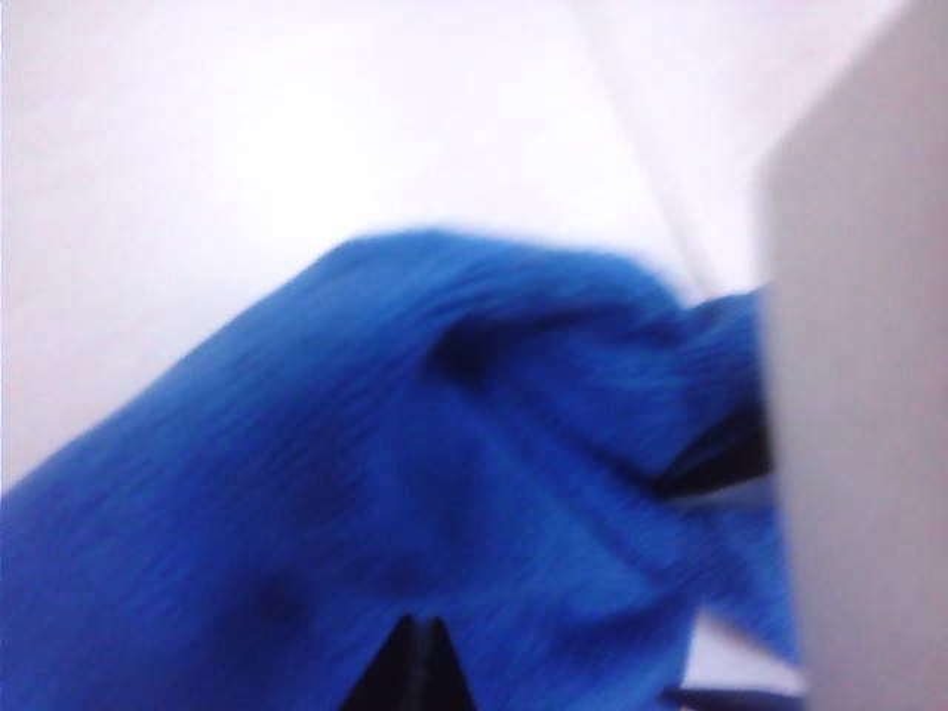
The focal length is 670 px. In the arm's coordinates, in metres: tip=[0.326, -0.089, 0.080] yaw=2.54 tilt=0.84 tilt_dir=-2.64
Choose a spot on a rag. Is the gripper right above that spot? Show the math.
Rag: at (371, 489)
Spot straight below the gripper: (340, 592)
Error right in the image ≈ 0.004 m
Error up in the image ≈ 0.019 m
Image right, in the arm's axes = (cos(yaw), sin(yaw)) = (cos(2.54), sin(2.54)) = (-0.824, 0.566)
Image up, in the arm's axes = (-sin(yaw), cos(yaw)) = (-0.566, -0.824)
Move = error right × image right + error up × image up = 0.004 × (-0.824, 0.566) + 0.019 × (-0.566, -0.824) = (-0.014, -0.013) m
New position = tip + move = (0.326, -0.089) + (-0.014, -0.013) = (0.312, -0.102) m
Length of the move = √((-0.014)² + (-0.013)²) = 0.019 m
Lined up (within 0.02 m)? 0.019 < 0.02, so yes
